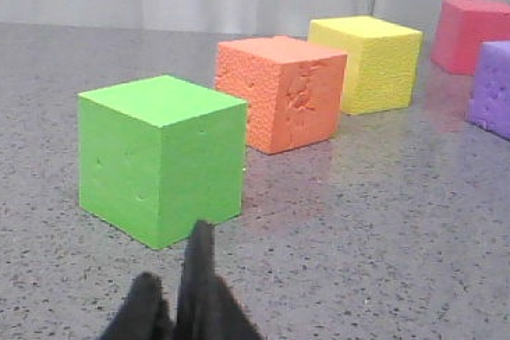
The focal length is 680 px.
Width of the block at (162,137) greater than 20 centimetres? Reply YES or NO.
NO
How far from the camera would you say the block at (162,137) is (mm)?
299 millimetres
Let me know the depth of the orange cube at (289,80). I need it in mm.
423 millimetres
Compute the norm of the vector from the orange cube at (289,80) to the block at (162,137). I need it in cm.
15.0 centimetres
